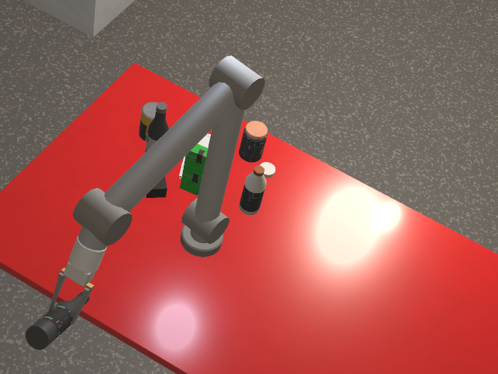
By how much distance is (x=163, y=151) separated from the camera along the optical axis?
225.1cm

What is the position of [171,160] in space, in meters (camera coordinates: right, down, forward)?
(-0.178, -0.062, 2.259)

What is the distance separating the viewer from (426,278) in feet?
9.402

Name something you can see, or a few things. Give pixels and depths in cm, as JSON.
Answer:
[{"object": "bottle", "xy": [253, 192], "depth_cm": 282.7}, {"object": "cap", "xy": [268, 169], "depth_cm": 301.7}]

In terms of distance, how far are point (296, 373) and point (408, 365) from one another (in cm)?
31.7

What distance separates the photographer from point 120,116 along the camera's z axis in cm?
307.4

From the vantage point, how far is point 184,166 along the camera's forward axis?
2850 mm

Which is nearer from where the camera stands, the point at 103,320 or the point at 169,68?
the point at 103,320

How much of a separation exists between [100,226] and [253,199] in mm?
749

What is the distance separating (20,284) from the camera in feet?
11.264

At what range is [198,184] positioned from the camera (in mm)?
2883

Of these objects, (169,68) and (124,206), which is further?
(169,68)

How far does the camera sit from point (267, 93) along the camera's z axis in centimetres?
426.1

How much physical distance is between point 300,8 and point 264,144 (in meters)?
1.840

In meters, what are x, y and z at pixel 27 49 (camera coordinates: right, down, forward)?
(-0.944, -0.586, 4.186)

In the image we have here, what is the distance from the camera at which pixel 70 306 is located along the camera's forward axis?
7.737 feet

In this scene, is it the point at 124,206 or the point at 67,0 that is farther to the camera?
the point at 67,0

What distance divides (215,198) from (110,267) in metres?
0.358
